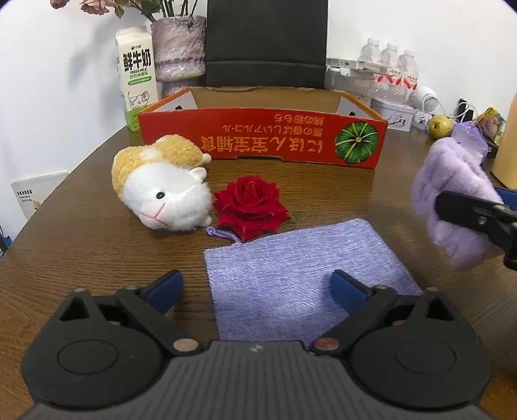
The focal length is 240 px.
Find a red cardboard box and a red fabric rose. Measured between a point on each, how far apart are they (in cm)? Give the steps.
Red cardboard box: pixel (263, 137), depth ≈ 28.5 cm
Red fabric rose: pixel (250, 207), depth ≈ 18.3 cm
Gap in the image plane ≈ 9.0 cm
Depth gap = 28.5 - 18.3 = 10.2 cm
Total distance = √(gap in the image plane² + depth gap²) = √(9.0² + 10.2²) = 13.6 cm
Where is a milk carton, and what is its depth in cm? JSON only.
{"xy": [137, 79], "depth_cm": 38.5}
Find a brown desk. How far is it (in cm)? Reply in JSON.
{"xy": [81, 252], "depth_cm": 17.4}
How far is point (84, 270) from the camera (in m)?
0.158
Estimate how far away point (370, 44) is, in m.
0.453
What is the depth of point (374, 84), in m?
0.500
